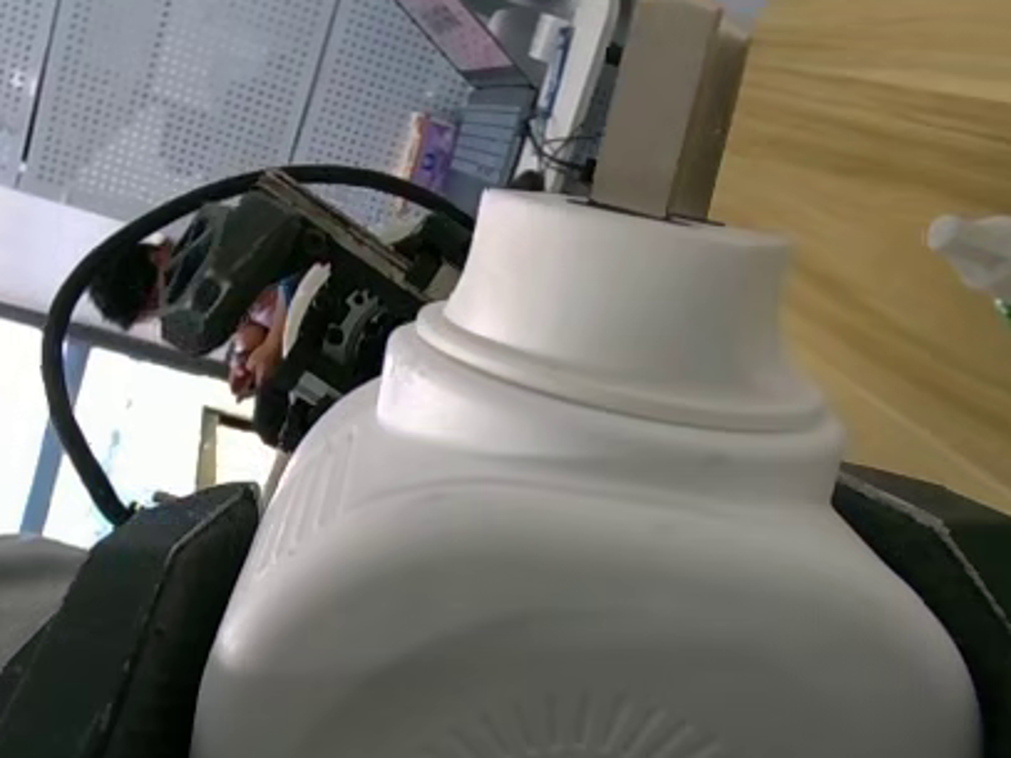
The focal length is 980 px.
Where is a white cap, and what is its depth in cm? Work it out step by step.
Position in the image: (1007, 257)
Opposite edges: (993, 217), (993, 296)
Size in pixels = 296 - 217 = 79 px
Physical size ≈ 2.7 cm
Depth = focal length * physical size / size in pixels = 980 * 2.7 / 79 = 33.5 cm
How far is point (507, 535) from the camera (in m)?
0.06
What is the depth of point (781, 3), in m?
0.60
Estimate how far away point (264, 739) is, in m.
0.06
